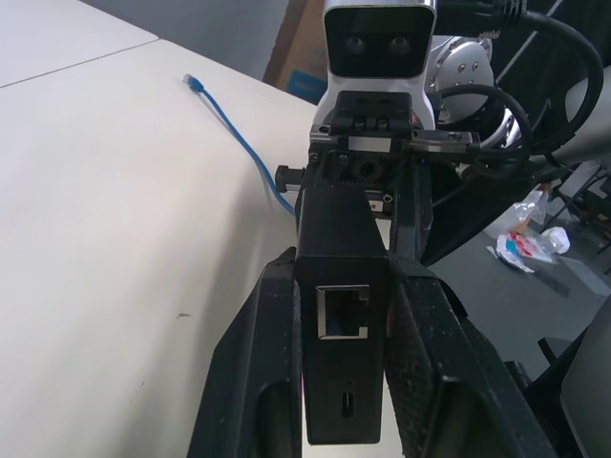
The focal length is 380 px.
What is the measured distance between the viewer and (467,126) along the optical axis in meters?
0.28

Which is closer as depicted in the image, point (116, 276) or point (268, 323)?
point (268, 323)

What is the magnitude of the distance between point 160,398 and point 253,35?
904 millimetres

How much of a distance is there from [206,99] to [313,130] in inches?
12.66

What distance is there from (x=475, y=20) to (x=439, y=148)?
5.0 cm

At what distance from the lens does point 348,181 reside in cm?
18.0

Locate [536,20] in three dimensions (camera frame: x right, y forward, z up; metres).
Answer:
(0.083, 0.133, 0.076)

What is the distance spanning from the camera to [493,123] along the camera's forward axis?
0.27m

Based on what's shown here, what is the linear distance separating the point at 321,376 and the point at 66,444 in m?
0.13

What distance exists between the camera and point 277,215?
323mm

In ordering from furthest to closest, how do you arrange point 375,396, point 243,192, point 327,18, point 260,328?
point 243,192
point 327,18
point 375,396
point 260,328

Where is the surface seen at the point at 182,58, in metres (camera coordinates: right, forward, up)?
(-0.170, 0.517, 0.239)

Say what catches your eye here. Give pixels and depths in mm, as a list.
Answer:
- box (342, 239): 84 mm

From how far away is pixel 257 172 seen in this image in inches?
14.31

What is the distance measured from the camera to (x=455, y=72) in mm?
220

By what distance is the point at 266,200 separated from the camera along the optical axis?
0.33 m

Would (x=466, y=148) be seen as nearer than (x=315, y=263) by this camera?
No

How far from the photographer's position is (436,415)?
2.39 inches
